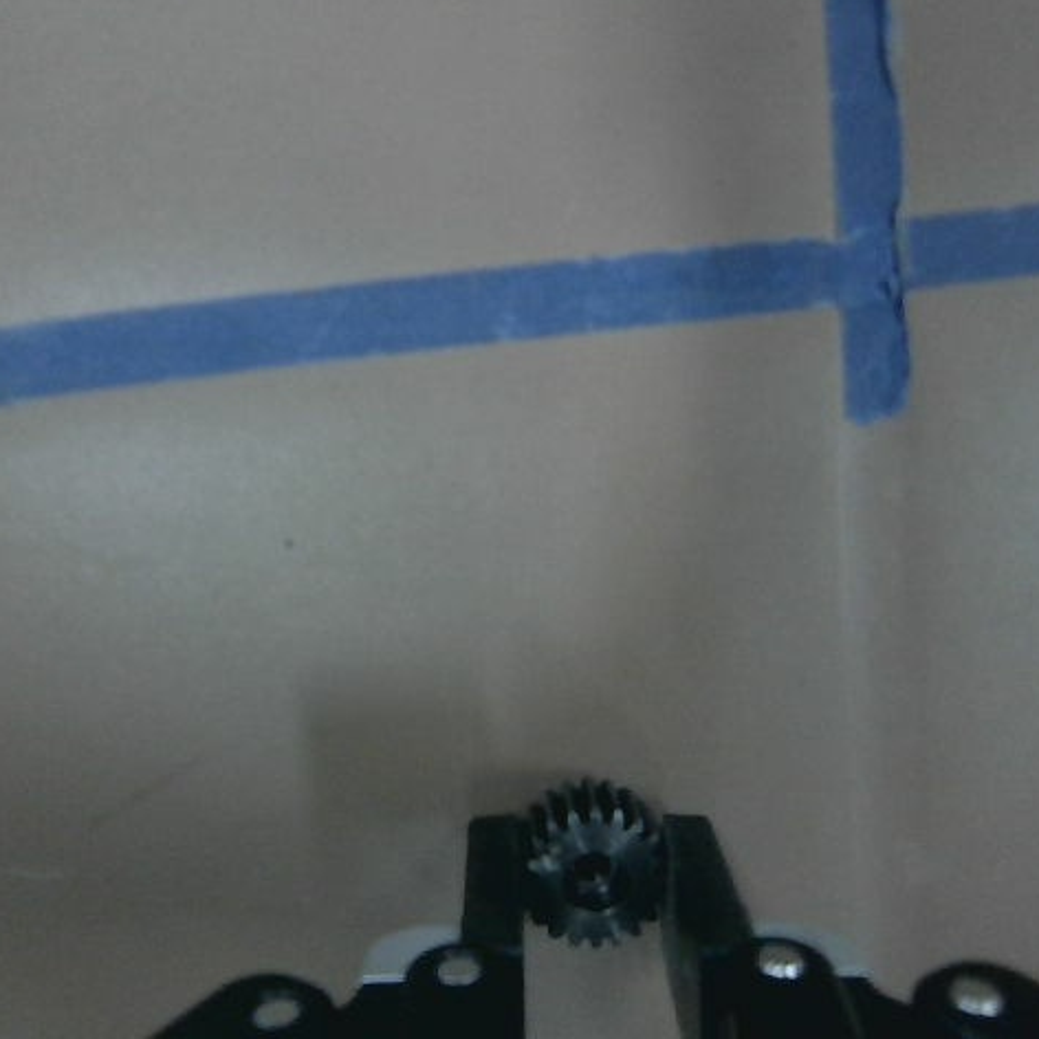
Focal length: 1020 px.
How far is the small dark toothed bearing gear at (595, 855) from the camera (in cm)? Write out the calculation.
True size ≈ 2.3 cm
Edge pixels: (595, 782), (595, 945)
Size in the image = 945 - 782 = 163 px
Depth = focal length × true size / size in the image = 1020 × 2.3 / 163 = 14.4 cm
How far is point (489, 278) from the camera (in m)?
0.141
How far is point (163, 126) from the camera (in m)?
0.135
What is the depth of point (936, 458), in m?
0.152
